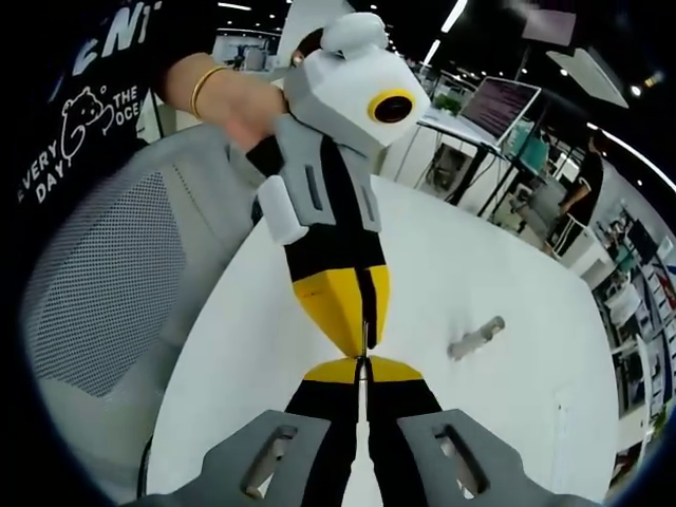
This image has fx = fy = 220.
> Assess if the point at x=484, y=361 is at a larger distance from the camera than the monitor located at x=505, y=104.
nope
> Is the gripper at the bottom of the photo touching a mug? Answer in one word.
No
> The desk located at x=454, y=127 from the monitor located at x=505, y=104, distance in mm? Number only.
217
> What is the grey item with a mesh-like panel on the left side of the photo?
It looks like a chair.
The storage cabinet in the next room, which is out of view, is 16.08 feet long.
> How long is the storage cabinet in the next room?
16.08 feet
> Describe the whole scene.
Two grippers with yellow and black fingertips meet tip to tip above a white table in an office or lab. A person in a black printed shirt is at the left, with a grey chair beside the table. Desks, a screen, shelves and another person are visible in the background.
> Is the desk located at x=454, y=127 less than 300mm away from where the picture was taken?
nope
